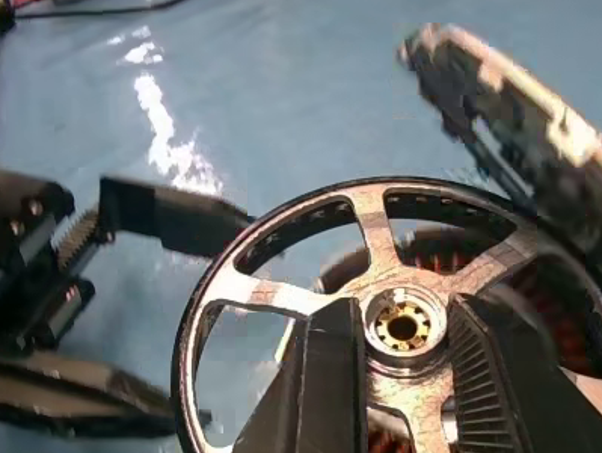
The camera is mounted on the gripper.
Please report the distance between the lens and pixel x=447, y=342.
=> 0.098 m or so.
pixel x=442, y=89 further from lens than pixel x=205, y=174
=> no
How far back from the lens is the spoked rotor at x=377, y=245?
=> That's 0.114 m.
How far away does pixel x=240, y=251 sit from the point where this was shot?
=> Pixel x=240, y=251 sits about 0.119 m away.
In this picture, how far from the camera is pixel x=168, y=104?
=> 0.399 m.
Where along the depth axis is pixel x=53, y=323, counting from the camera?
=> Pixel x=53, y=323 sits about 0.209 m away.
